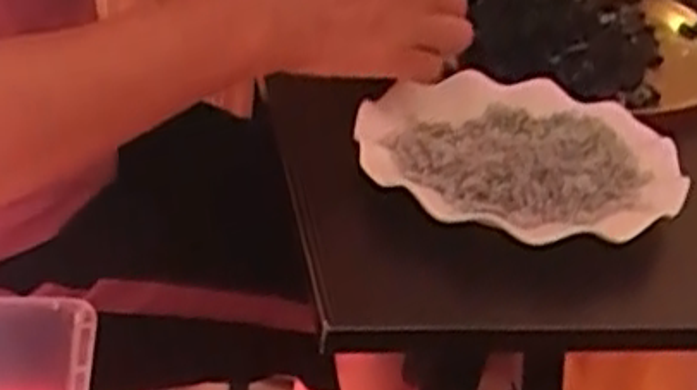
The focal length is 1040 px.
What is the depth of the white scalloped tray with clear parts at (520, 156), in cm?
59.3
